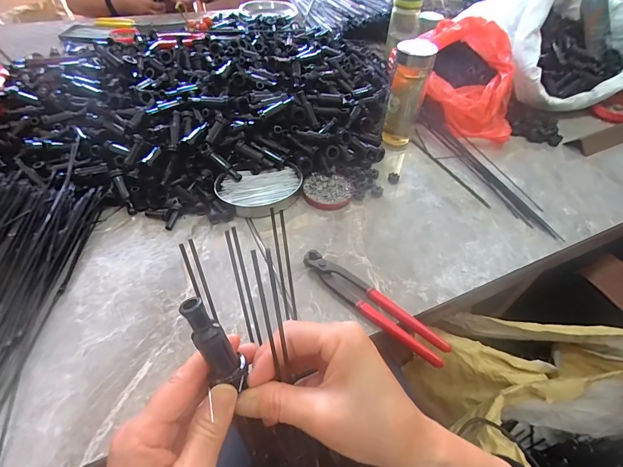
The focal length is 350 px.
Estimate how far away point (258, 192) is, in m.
0.531
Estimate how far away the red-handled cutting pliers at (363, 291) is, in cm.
42.1
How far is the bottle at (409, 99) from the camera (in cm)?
61.4
